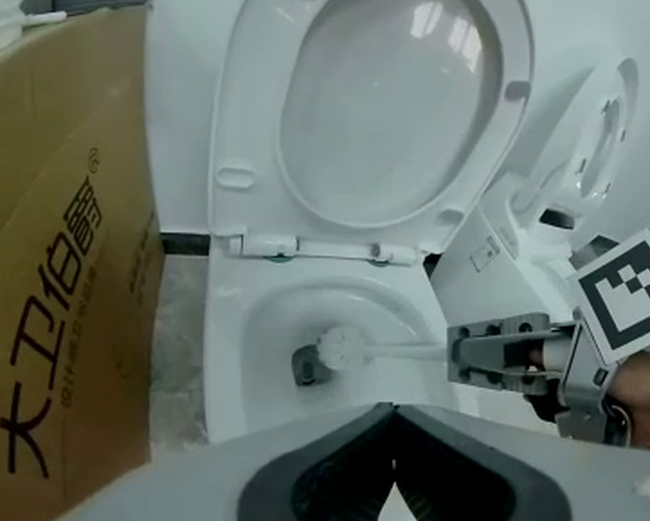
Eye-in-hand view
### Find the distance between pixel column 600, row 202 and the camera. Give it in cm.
Depth: 59.9 centimetres.

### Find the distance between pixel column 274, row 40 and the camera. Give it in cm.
Depth: 20.1 centimetres.

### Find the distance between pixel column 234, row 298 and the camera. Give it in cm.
Depth: 34.4 centimetres.

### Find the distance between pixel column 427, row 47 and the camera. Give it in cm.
Depth: 22.5 centimetres.

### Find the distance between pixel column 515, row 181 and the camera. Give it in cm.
Depth: 63.5 centimetres.

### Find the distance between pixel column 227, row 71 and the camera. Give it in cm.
Depth: 21.3 centimetres.

